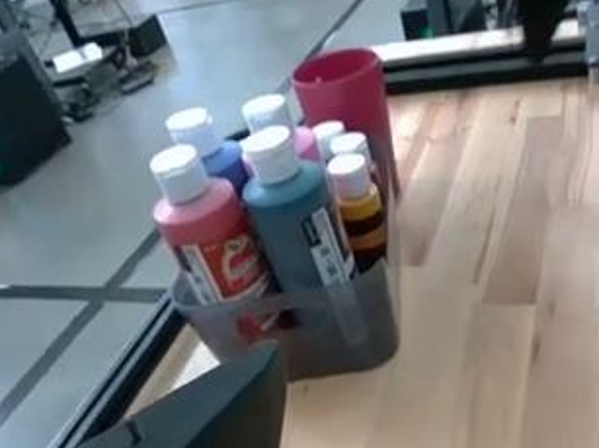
**Question:** For the log: distance between the spot at (43, 32) and the spot at (496, 411)? Give it in millimeters. Digits only.
**Answer:** 5109

**Question:** Tell me how far into the scene the spot at (43, 32) sits, measured from the camera. Give it in millimeters. Digits only.
**Answer:** 4873

**Question:** So how far away from us is the spot at (94, 150) in this picture? Give it in millimeters. Digits only.
**Answer:** 3570

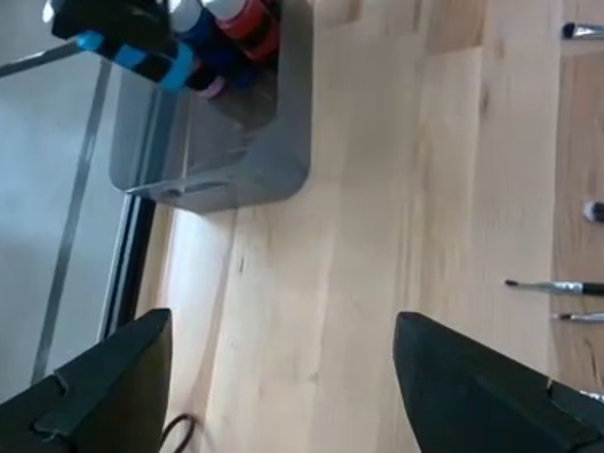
**Question:** For the log: distance between the spot at (580, 92) and the spot at (591, 16)? Give it in millimeters. Digits only.
**Answer:** 49

**Question:** Tell me how far into the scene the spot at (553, 335) sits, measured from the camera. Give it in millimeters. Digits only.
**Answer:** 296

**Question:** So how far away from us is the spot at (44, 68) in this picture? Give it in millimeters. Digits only.
**Answer:** 2299

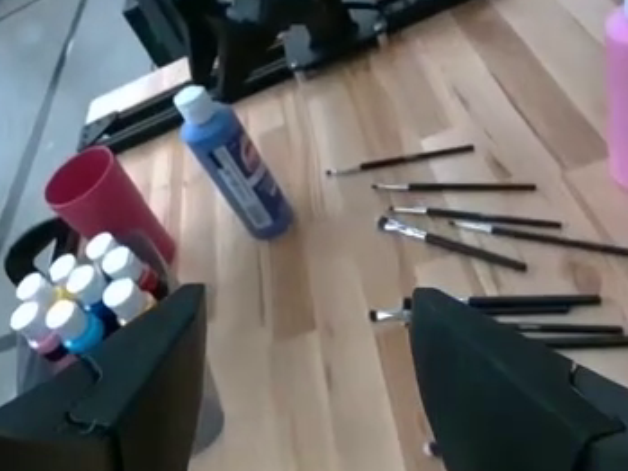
**Question:** For the log: distance between the spot at (326, 281) and the spot at (452, 142)? Give it in millimeters. Digits only.
**Answer:** 180

**Question:** Tell me how far into the scene the spot at (452, 142) sits, measured from the camera. Give it in millimeters. Digits only.
**Answer:** 558

**Question:** So how far away from us is the spot at (258, 412) in this picture? Give it in millimeters. Digits only.
**Answer:** 450

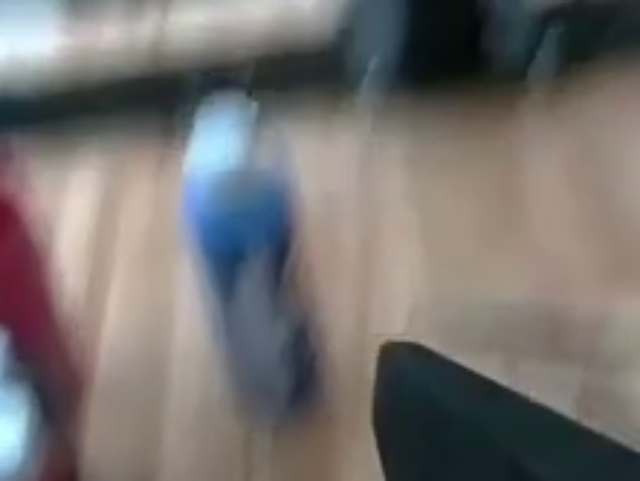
**Question:** For the log: distance between the spot at (154, 462) and the spot at (117, 218)? Give it in millimeters. Digits only.
**Answer:** 197

**Question:** Tell me how far into the scene the spot at (154, 462) sits, measured from the camera. Give it in millimeters. Digits only.
**Answer:** 475

**Question:** So how far away from us is the spot at (117, 218) in this picture? Give it in millimeters. Digits only.
**Answer:** 616

